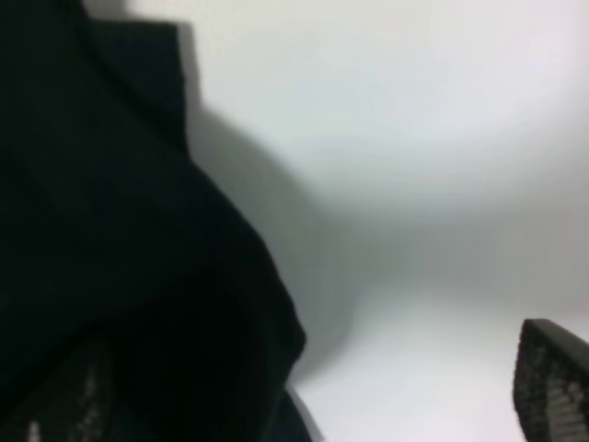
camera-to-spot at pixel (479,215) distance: 16.0 centimeters
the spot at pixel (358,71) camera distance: 14.0 centimeters
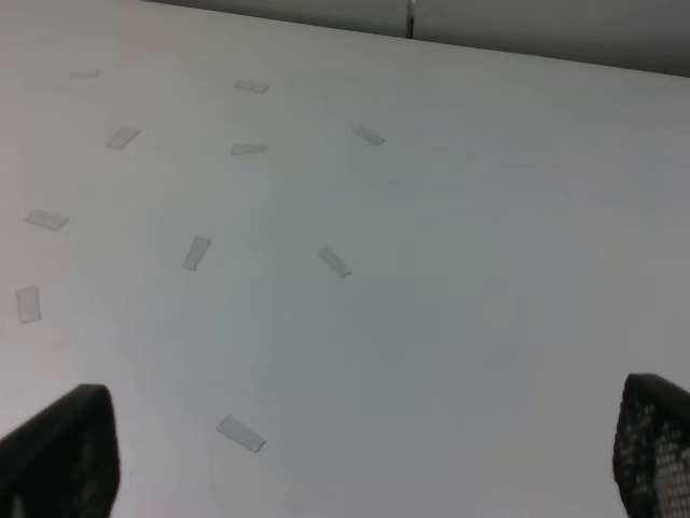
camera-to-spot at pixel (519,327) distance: 45.4 centimeters
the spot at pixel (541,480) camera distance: 38.5 centimeters
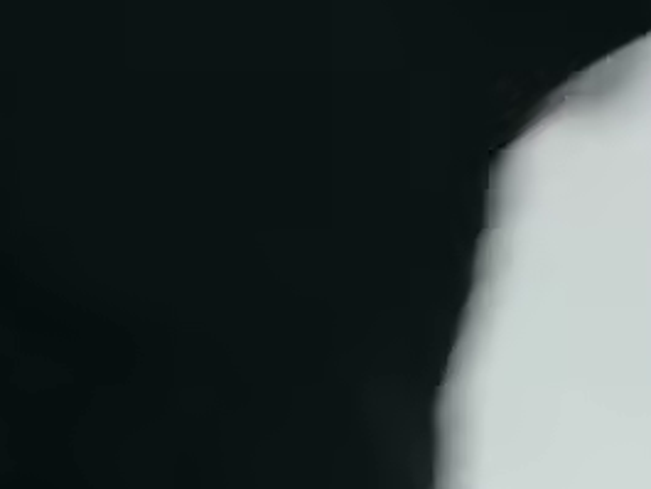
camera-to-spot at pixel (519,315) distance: 22.9 centimeters
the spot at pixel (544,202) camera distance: 23.0 centimeters
